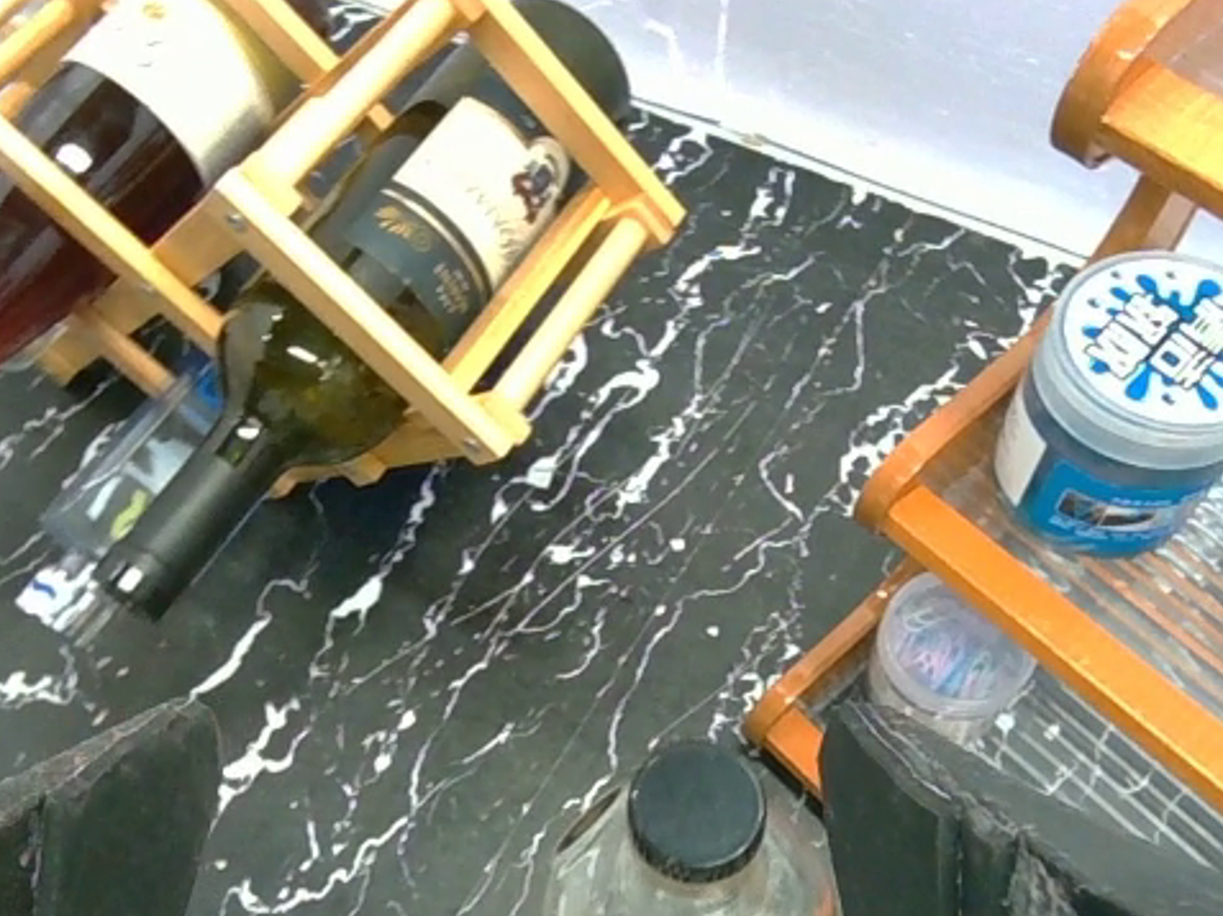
In a NumPy image array indexed as img[row, col] with row 0 at the top, is the row index of the wine bottle at (157, 106) larger than that of the black cap at (693, 794)?
[1] no
[2] yes
[1] no
Starting a slow downward pan at the top of the picture, which would a viewer see before the other: the black cap at (693, 794) or the wine bottle at (157, 106)?
[1] the black cap
[2] the wine bottle
[2] the wine bottle
Which side should I shove the wine bottle at (157, 106) from, right or left, so it slides out of the frame across the more distant side edge?
[1] right
[2] left
[2] left
If the camera moved only as far as the black cap at (693, 794) is away, would it still fall short of the wine bottle at (157, 106)?
[1] yes
[2] no
[1] yes
Laying a cloth over one half of the frame, left or right, which half leaves the wine bottle at (157, 106) covered?
[1] left
[2] right
[1] left
